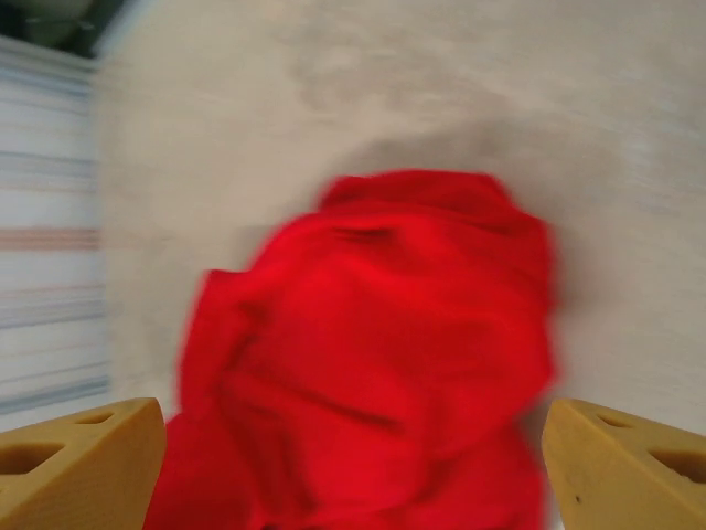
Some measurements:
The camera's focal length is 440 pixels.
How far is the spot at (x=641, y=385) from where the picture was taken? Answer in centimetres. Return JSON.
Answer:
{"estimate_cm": 16.1}
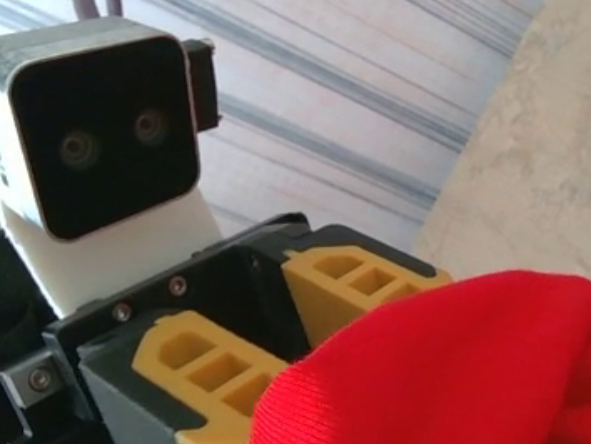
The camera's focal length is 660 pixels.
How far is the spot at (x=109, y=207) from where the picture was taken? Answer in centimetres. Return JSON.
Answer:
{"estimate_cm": 16.0}
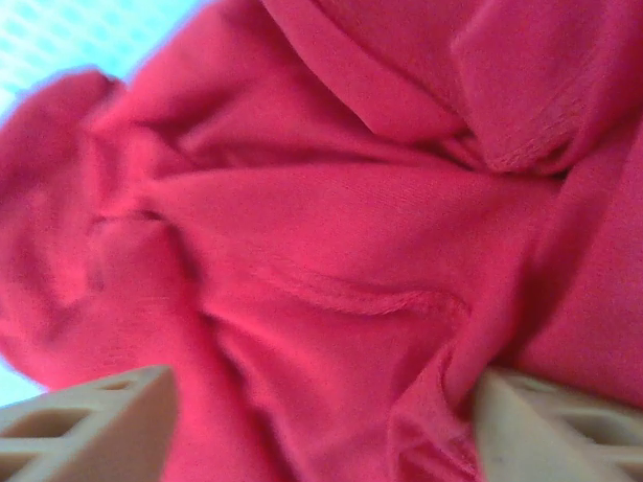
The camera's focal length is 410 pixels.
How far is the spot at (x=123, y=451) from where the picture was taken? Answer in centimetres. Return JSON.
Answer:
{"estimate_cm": 7.5}
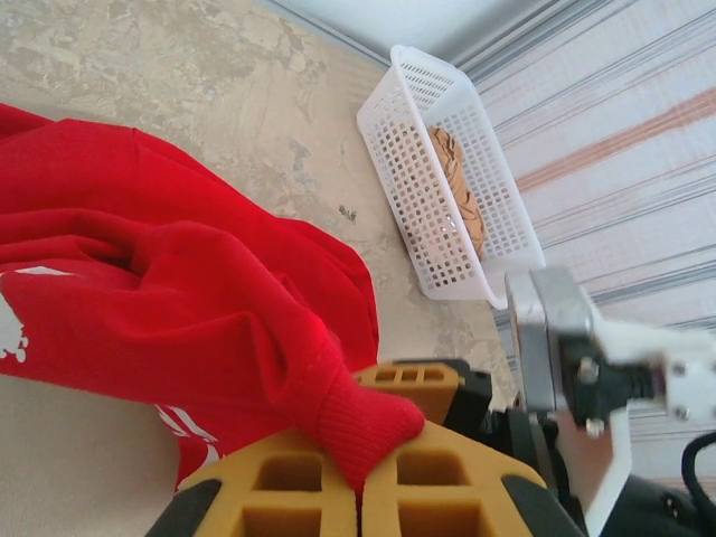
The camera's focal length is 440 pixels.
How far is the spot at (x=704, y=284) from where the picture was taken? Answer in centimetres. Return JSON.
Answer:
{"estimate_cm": 61.9}
